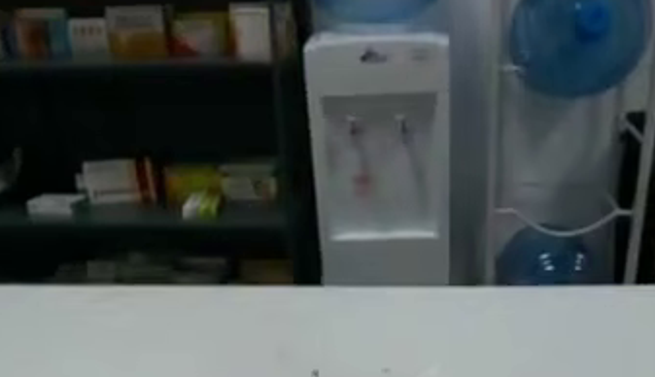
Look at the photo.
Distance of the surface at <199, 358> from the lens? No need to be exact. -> 0.5 m.
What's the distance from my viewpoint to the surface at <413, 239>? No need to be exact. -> 1.4 m.
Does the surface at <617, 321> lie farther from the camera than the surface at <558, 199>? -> No.
